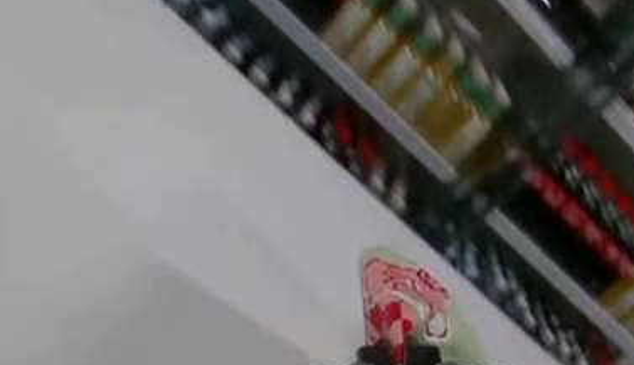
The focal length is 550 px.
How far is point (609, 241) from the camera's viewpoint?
131.8 cm

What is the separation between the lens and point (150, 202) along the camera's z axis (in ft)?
1.085

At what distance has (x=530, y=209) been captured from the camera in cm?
134.3

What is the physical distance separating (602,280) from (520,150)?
537mm

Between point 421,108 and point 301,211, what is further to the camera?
point 421,108

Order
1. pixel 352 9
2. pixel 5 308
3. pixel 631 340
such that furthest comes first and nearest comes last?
pixel 631 340 > pixel 352 9 > pixel 5 308

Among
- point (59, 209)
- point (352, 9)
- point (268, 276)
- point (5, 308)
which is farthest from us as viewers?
point (352, 9)

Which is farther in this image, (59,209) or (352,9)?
(352,9)

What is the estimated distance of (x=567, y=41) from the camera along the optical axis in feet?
3.724

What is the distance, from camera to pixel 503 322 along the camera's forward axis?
0.577 metres

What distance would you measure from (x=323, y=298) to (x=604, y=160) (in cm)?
145.7

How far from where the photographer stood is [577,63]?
42.62 inches

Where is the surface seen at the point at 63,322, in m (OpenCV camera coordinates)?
(-0.108, 0.060, 0.244)

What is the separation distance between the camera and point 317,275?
39.4 cm

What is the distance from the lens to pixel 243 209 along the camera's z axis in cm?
38.9

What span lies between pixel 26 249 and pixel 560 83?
1.077 meters

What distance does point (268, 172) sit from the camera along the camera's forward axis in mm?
446

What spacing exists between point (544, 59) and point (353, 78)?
16.82 inches

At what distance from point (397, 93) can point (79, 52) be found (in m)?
0.928

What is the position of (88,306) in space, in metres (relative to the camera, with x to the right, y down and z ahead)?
(-0.103, 0.057, 0.257)

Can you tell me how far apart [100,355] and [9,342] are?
3.6 centimetres

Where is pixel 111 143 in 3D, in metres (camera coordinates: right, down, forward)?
(-0.121, -0.022, 0.342)
